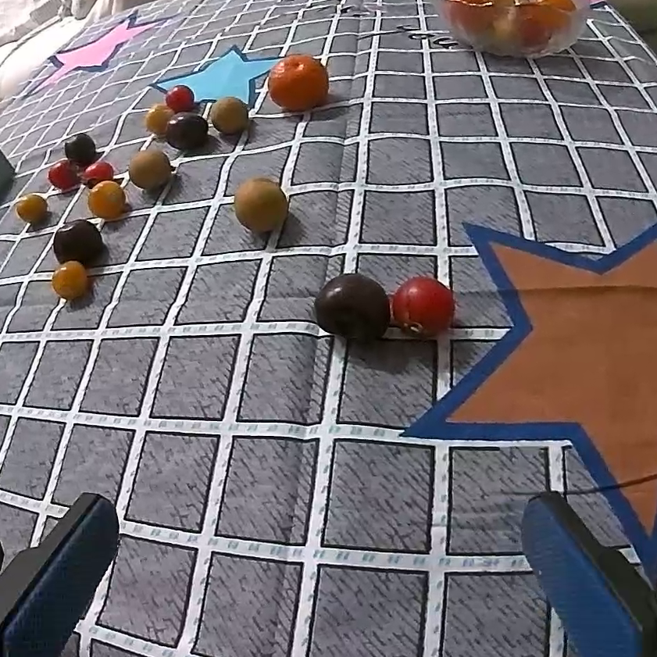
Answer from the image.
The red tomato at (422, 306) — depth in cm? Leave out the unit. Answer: 16.7
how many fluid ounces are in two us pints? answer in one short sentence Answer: there are 32 us fluid ounces in two us pints.
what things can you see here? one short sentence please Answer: small round fruits or tomatoes in several colours, an orange fruit and a clear bowl of more fruit sit on a grey cloth with stars.
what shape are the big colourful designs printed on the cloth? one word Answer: stars
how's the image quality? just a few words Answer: a bit soft and grainy
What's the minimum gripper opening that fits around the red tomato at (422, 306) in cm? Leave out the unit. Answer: 2.4
